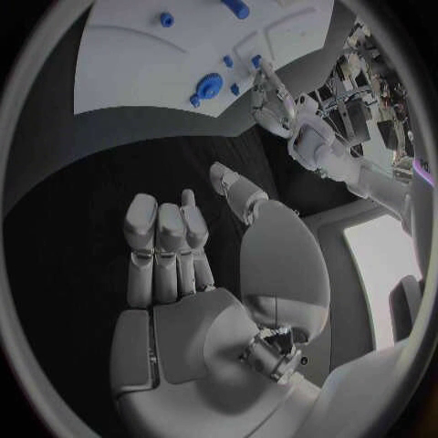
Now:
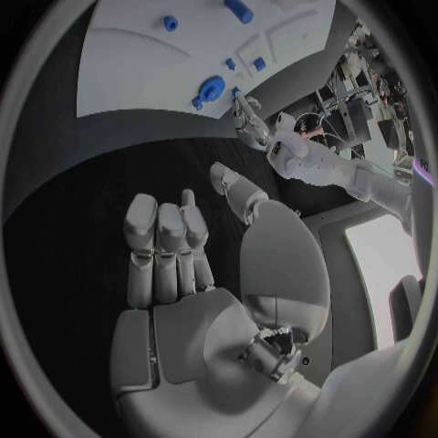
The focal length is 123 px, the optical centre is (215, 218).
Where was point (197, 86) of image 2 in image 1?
[194, 83]
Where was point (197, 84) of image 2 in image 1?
[194, 81]
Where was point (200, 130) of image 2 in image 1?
[199, 129]
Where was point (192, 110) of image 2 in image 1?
[190, 108]
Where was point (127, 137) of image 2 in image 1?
[125, 135]
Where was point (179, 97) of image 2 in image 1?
[176, 94]
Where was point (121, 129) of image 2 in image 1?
[119, 126]
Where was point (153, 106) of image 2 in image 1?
[151, 103]
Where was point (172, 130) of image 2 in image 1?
[171, 128]
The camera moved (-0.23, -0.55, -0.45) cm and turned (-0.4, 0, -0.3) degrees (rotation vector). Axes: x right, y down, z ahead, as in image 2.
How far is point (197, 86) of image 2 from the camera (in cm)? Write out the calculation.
Match in image 1: (194, 83)
Lens distortion: too large to triangulate
Estimated depth: about 19.4 cm
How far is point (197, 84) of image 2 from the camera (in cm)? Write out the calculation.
Match in image 1: (194, 81)
Lens distortion: too large to triangulate
Estimated depth: about 18.9 cm
